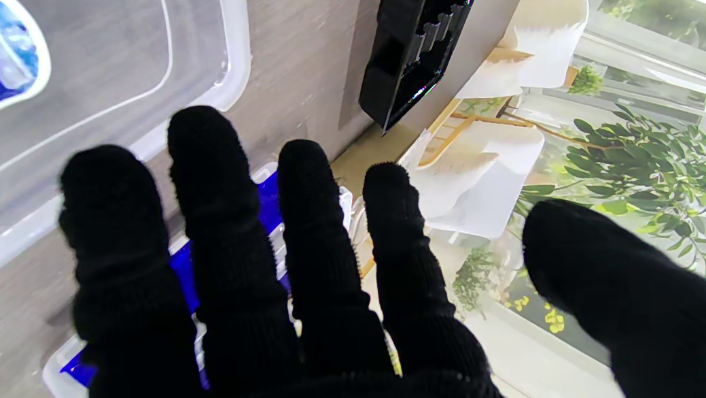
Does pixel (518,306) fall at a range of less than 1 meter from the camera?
yes
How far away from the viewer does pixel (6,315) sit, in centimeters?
15.1 centimeters
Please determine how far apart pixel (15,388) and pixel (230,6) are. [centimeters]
21.3 centimeters
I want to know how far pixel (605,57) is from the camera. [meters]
0.974 meters
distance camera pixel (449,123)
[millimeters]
775 millimeters
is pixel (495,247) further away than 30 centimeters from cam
yes
